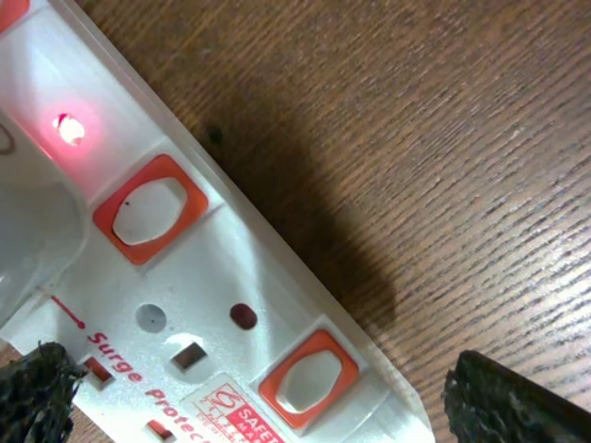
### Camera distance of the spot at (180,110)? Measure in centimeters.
10.1cm

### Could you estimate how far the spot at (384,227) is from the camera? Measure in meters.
0.109m

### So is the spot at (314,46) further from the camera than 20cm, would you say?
nope

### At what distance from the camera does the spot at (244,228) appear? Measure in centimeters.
9.0cm

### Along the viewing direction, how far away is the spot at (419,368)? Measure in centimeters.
12.0cm

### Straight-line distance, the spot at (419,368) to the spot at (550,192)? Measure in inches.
2.4in

